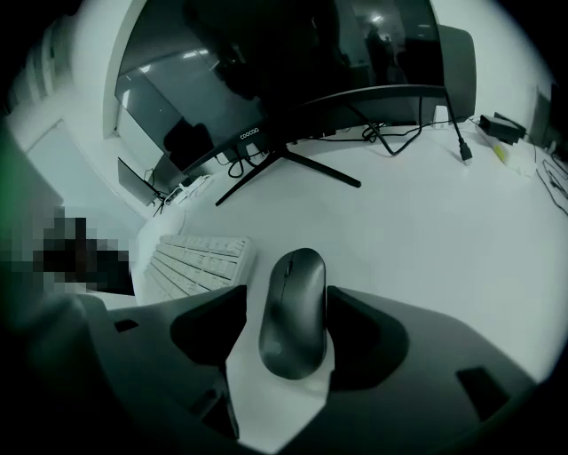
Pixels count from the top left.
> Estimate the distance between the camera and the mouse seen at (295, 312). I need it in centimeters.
about 8.3 cm
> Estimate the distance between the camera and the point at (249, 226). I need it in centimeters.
about 21.7 cm
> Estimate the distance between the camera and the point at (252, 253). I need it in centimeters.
about 15.8 cm
